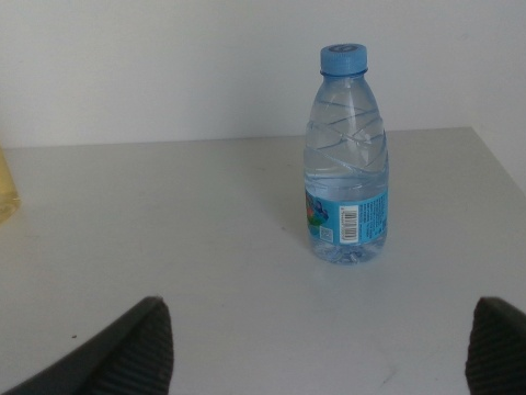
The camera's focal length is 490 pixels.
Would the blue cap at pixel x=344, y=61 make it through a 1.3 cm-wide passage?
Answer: no
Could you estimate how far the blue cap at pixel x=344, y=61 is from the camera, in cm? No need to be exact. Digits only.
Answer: 32
